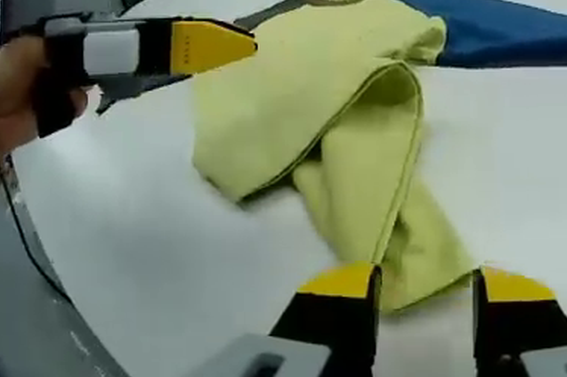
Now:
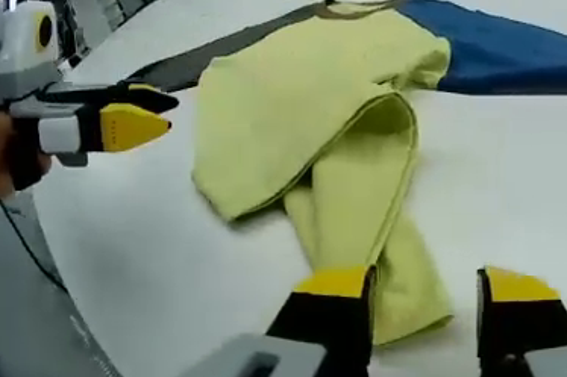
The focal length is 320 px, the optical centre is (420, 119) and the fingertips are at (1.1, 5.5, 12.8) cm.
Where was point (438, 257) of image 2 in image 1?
[454, 219]
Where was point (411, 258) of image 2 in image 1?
[427, 221]
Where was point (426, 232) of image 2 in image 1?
[439, 196]
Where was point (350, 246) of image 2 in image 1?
[363, 215]
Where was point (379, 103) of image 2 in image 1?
[384, 74]
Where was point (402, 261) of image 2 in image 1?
[418, 223]
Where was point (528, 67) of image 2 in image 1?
[520, 41]
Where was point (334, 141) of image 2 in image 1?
[342, 113]
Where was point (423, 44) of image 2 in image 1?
[418, 24]
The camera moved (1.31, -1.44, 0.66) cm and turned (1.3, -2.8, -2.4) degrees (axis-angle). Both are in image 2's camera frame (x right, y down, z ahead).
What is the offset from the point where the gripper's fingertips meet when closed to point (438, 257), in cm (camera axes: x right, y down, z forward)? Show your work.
In image 1: (454, 219)
Lens distortion: too large to triangulate
Estimated depth ≈ 15.5 cm
Right of the camera ≈ 0.9 cm
Down from the camera ≈ 7.1 cm
Offset = (right, down, depth) - fingertips = (0.9, 7.1, 15.5) - (1.1, 5.5, 12.8) = (-0.2, 1.6, 2.7) cm
Between the fingers? no
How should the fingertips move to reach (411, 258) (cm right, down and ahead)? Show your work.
In image 1: (427, 221)
Lens distortion: too large to triangulate
Estimated depth ≈ 14.8 cm
Right of the camera ≈ -0.4 cm
Down from the camera ≈ 6.8 cm
Offset = (right, down, depth) - fingertips = (-0.4, 6.8, 14.8) - (1.1, 5.5, 12.8) = (-1.5, 1.3, 2.0) cm
Between the fingers? no
